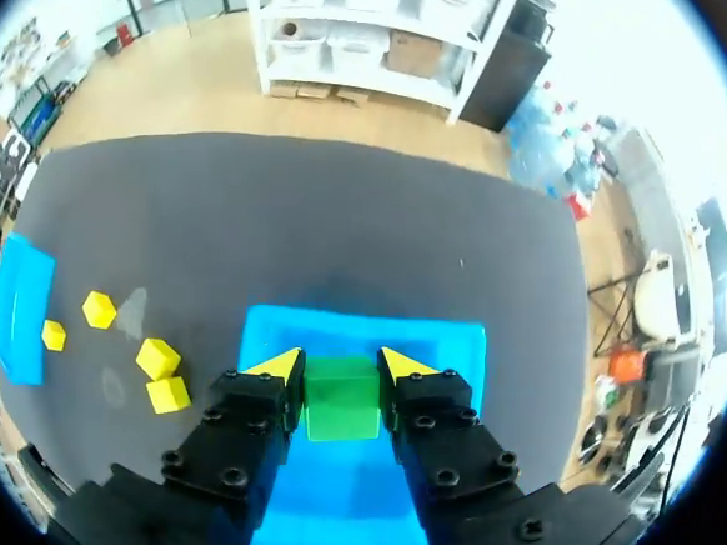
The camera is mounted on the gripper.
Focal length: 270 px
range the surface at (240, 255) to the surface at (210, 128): 136 cm
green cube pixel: (342, 399)
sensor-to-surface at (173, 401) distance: 17 cm
